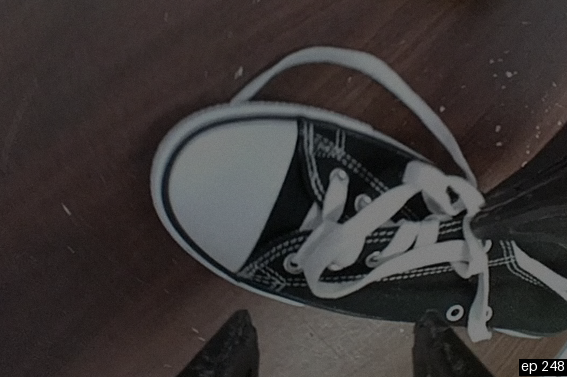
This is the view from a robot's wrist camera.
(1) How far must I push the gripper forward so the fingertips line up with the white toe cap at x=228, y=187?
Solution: 2.2 in.
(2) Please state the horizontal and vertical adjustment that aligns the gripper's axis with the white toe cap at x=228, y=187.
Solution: 1.7 in to the left and 0.5 in up.
